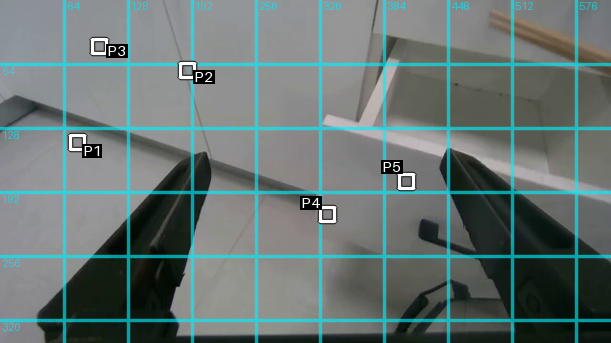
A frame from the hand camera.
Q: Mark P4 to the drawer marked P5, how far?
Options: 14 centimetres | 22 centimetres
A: 14 centimetres
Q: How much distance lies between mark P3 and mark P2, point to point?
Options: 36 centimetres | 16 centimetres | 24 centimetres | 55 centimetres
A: 24 centimetres
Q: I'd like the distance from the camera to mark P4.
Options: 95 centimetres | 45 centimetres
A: 45 centimetres
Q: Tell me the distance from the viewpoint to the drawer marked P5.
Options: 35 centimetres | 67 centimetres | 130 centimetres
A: 35 centimetres
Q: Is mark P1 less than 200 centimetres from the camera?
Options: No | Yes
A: Yes
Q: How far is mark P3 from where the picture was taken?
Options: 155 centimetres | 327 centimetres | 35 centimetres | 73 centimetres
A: 73 centimetres
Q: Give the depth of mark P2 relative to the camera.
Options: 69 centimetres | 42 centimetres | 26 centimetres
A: 69 centimetres
